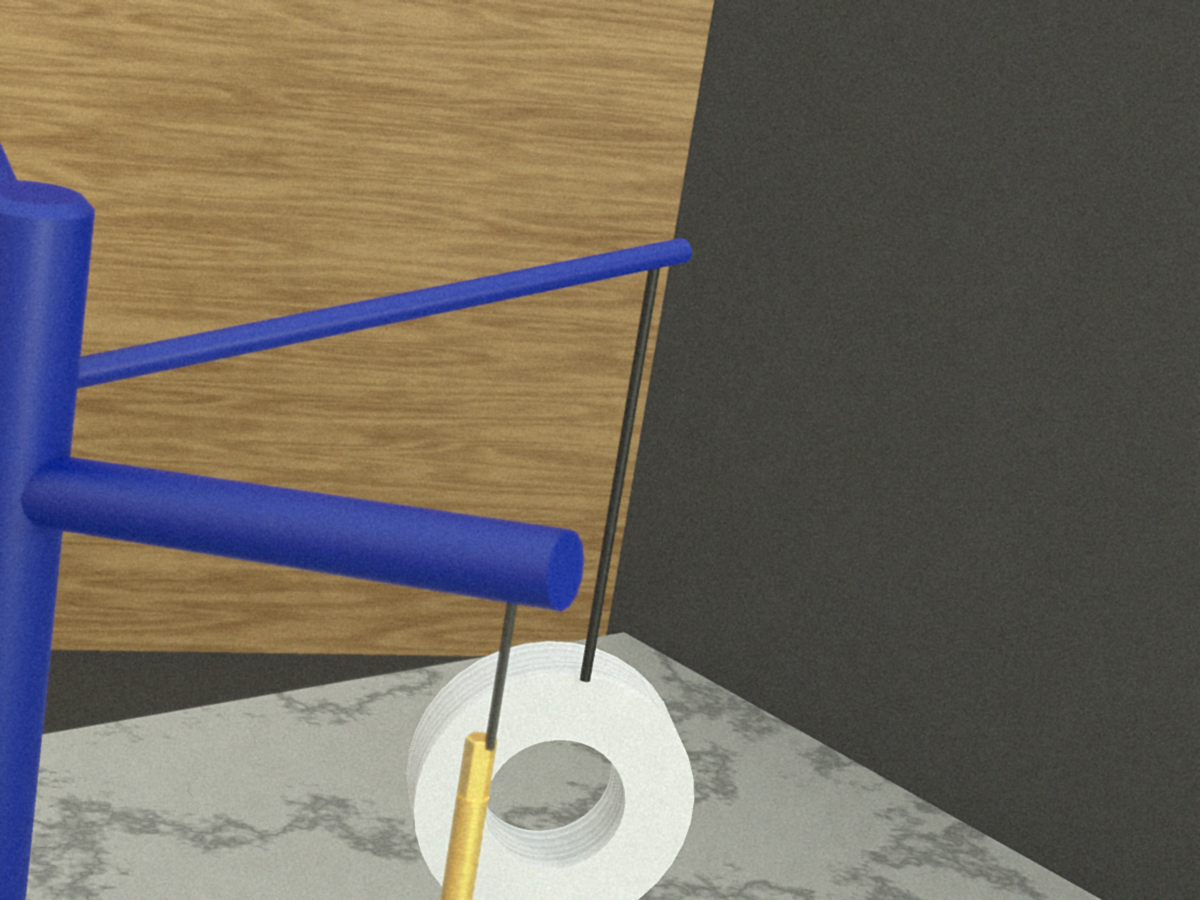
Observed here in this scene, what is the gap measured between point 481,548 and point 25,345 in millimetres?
87

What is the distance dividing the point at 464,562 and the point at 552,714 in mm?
181

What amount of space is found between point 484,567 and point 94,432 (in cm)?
230.8

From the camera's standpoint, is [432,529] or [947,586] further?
[947,586]

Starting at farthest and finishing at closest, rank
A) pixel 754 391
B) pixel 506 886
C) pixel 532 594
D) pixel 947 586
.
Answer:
pixel 754 391 → pixel 947 586 → pixel 506 886 → pixel 532 594

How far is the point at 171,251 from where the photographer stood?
259.2 cm

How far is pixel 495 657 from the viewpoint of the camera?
0.57 meters

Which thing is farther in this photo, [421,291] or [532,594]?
[421,291]

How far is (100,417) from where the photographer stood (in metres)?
2.62

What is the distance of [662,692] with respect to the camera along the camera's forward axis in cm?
116.4

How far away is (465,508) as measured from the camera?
110.19 inches

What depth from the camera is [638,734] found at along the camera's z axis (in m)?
0.56

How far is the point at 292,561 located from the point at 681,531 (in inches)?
31.64

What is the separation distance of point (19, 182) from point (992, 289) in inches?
26.74

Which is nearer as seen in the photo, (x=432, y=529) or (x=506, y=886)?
(x=432, y=529)

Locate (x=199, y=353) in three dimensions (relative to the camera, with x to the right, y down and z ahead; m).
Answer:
(-0.071, -0.017, 0.442)

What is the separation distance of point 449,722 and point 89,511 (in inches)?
6.29

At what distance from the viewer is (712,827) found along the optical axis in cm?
103.3

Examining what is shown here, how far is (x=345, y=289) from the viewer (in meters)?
2.67

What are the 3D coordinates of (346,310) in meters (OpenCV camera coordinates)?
(-0.047, -0.026, 0.466)

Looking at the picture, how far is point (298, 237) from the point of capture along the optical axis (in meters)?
2.63

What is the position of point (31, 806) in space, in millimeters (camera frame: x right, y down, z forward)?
(-100, 63, 440)

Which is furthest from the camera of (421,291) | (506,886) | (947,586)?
(947,586)
